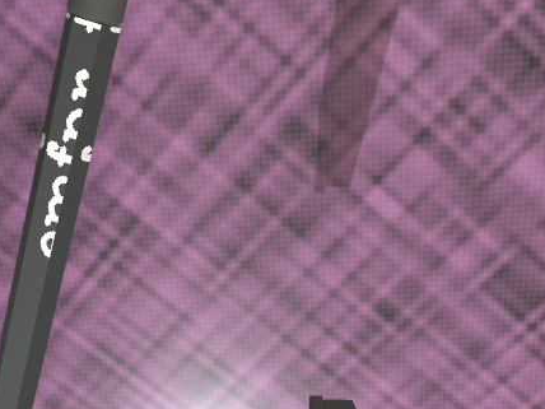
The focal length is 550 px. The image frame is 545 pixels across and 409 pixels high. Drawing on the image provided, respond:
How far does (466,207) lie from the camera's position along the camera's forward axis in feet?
0.404

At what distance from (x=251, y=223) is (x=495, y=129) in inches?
2.14

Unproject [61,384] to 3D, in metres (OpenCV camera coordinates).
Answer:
(-0.052, 0.045, 0.134)

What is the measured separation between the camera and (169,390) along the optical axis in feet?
0.447

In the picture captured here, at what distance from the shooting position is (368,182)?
4.74 inches

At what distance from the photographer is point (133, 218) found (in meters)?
0.121

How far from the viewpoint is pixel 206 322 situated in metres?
0.130

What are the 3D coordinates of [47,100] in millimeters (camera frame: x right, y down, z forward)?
(-47, -22, 111)

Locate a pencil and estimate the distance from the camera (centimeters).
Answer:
(55, 195), 10.7 centimeters

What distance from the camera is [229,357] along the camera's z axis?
0.439 feet

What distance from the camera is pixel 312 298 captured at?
0.129m

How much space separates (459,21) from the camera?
110mm
